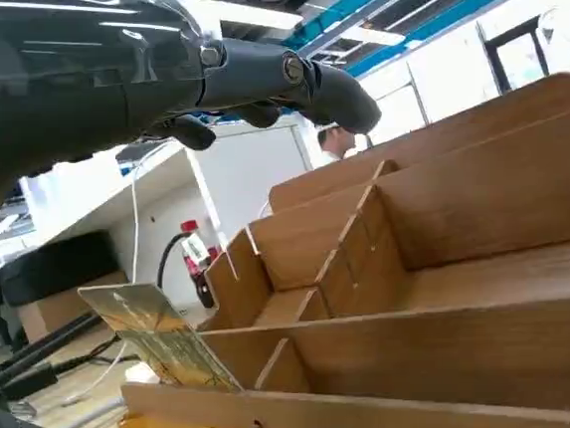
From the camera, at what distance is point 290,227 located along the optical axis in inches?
10.07

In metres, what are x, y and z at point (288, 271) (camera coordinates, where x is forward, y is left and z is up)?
(0.265, -0.002, -0.036)

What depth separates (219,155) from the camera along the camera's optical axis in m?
0.507

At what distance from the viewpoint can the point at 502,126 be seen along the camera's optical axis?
0.672 feet

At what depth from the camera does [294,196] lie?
0.903ft

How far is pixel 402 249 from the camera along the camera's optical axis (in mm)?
227

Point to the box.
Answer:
(474,284)

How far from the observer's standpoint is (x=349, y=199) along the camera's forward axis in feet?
0.764

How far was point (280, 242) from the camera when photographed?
0.862ft

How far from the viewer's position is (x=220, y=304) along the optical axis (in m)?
0.241

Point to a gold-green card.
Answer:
(156,332)

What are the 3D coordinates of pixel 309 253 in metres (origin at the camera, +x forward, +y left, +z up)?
(0.254, -0.014, -0.023)
